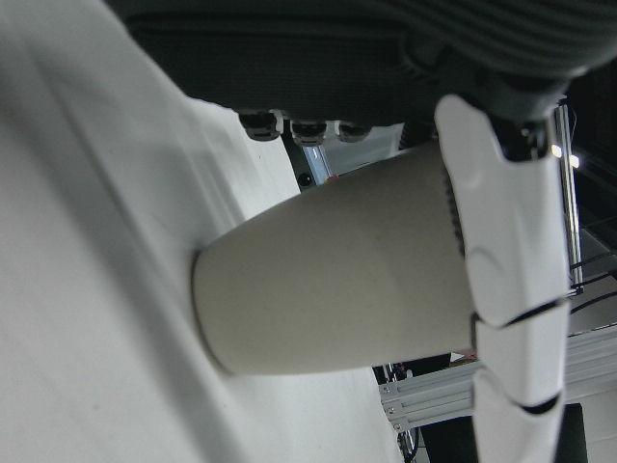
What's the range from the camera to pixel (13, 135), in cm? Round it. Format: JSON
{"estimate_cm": 10}

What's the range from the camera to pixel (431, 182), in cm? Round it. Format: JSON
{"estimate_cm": 12}

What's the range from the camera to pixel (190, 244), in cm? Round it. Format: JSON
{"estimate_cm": 17}

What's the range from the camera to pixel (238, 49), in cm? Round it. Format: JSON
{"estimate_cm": 8}

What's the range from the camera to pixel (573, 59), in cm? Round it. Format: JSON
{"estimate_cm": 6}

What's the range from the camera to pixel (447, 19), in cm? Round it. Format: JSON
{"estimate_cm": 6}

